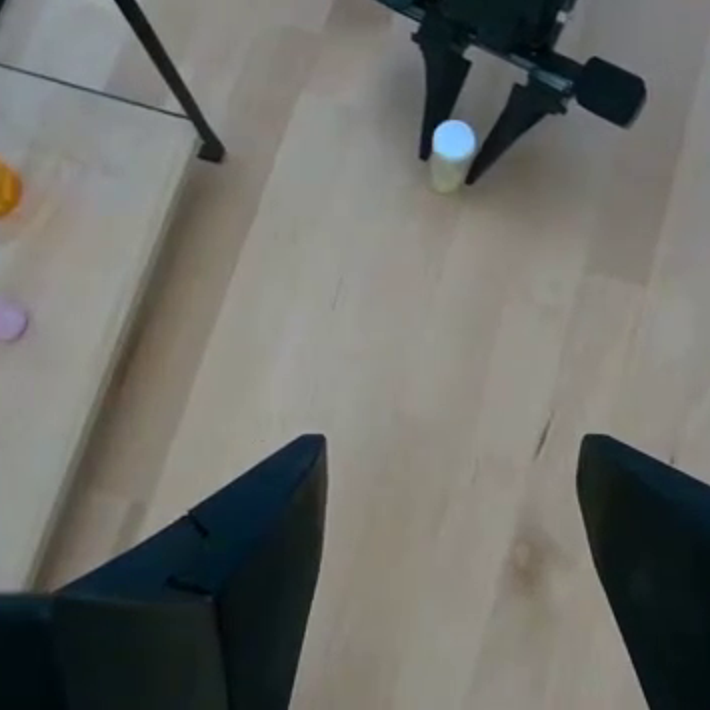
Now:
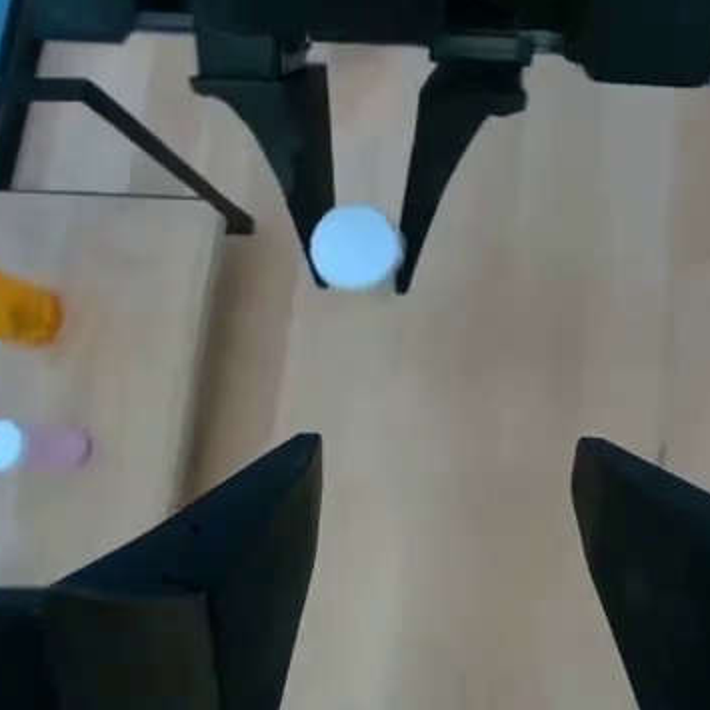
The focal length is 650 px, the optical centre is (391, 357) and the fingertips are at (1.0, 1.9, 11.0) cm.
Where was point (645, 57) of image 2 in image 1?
[599, 98]
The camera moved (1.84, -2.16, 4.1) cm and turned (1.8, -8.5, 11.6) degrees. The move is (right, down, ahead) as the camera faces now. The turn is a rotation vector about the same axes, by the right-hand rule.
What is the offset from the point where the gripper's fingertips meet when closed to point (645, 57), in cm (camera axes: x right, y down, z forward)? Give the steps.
Match in image 1: (599, 98)
Lens distortion: small
With the camera's turn undone = (599, 98) rotated by (-1.8, 8.5, -11.6) degrees = (649, 60)
Parallax in x = 649 - 645 = 4 px, too small to triangulate
Estimated depth ~ 16.4 cm
Right of the camera ~ 6.5 cm
Down from the camera ~ -7.7 cm
From the fingertips = (right, down, depth) - fingertips = (6.5, -7.7, 16.4) - (1.0, 1.9, 11.0) = (5.5, -9.6, 5.4) cm
If I closed now, would that point be between the fingertips? no
